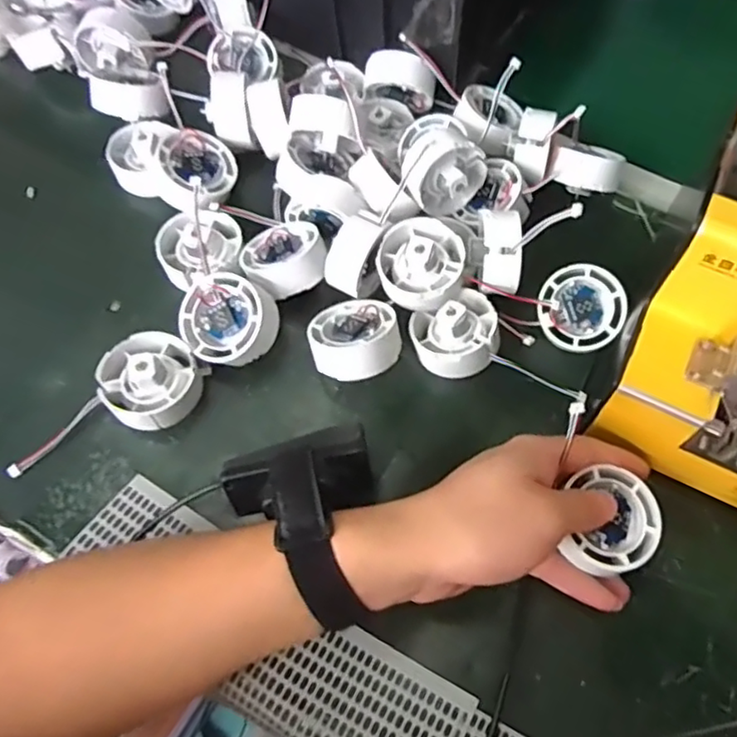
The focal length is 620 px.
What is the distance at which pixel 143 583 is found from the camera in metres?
0.290

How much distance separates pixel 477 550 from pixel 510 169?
27.1cm

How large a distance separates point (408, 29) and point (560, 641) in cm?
42.2

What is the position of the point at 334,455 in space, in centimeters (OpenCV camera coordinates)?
(-1.5, 4.2, 30.9)

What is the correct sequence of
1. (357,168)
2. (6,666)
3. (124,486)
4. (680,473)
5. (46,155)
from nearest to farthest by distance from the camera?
1. (6,666)
2. (680,473)
3. (124,486)
4. (357,168)
5. (46,155)

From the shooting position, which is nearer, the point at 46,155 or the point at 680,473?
the point at 680,473

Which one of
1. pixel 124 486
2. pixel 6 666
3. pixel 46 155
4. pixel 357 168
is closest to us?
pixel 6 666

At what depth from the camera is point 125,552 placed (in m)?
0.306

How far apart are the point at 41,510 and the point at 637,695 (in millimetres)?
332

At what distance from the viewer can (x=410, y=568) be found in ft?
0.914

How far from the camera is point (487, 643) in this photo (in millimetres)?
329

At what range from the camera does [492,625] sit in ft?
1.091

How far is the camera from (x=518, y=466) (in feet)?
0.935

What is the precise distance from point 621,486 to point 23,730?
0.294m

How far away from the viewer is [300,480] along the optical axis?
11.51 inches

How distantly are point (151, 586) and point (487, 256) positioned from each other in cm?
25.4

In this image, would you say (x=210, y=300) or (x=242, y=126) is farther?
(x=242, y=126)

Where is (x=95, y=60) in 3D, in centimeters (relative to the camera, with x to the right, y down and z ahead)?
(-21.6, -24.8, 51.5)

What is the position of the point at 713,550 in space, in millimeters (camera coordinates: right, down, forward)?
(198, 104, 343)

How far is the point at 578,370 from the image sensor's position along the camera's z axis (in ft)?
1.302

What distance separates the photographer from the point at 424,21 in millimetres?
446

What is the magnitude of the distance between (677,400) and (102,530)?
31.9 centimetres

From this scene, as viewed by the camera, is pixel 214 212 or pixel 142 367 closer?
pixel 142 367
